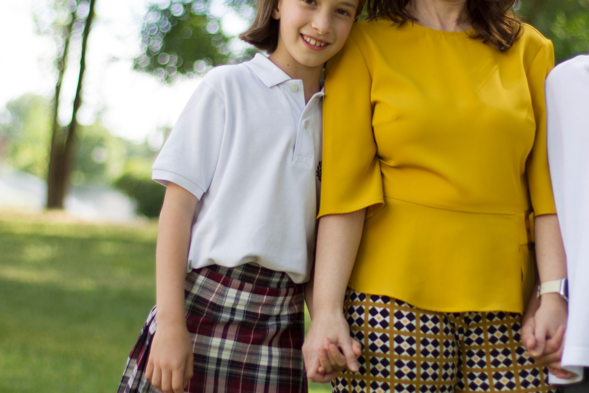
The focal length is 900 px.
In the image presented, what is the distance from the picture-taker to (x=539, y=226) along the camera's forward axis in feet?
6.73

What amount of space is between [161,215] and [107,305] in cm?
686

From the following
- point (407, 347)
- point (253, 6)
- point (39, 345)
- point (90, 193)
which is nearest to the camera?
point (407, 347)

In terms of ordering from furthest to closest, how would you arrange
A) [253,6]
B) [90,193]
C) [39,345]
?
[90,193], [253,6], [39,345]

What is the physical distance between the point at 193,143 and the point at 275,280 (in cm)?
37

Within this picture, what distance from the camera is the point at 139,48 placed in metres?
12.7

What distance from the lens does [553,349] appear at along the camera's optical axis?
1.94 meters

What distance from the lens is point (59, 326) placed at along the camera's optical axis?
24.2 ft

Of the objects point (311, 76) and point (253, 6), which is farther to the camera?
point (253, 6)

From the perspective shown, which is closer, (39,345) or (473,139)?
(473,139)

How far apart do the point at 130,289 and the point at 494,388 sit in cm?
818

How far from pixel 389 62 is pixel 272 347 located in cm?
72

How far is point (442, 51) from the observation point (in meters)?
2.09

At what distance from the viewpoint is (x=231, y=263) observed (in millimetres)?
2072

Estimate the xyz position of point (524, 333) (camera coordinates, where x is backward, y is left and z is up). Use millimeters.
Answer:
(-1981, -516, -307)

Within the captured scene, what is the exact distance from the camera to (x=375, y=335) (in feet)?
6.49

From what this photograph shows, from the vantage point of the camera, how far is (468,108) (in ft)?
6.51

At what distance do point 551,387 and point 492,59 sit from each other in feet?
2.54

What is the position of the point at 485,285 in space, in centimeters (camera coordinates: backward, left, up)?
(-198, -43, -20)

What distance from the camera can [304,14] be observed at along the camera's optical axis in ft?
6.92

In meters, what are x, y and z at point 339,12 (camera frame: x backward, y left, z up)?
(-2.12, -0.11, 0.44)

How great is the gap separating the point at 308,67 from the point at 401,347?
72 cm
